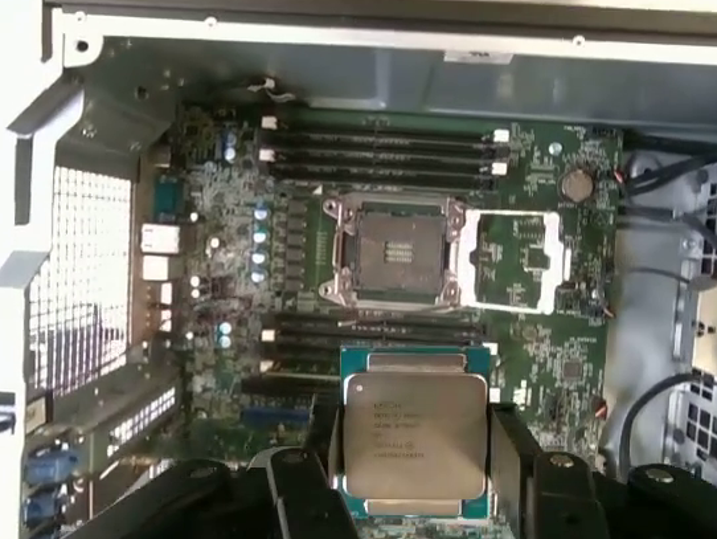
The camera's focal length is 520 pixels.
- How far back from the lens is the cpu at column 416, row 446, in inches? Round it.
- 6 inches
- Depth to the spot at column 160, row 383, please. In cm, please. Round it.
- 34 centimetres
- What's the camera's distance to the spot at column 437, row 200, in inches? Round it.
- 14 inches
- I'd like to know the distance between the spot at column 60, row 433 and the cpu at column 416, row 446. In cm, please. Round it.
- 19 centimetres
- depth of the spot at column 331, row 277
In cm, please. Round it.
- 35 centimetres
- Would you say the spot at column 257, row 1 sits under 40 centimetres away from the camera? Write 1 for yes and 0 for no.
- 1
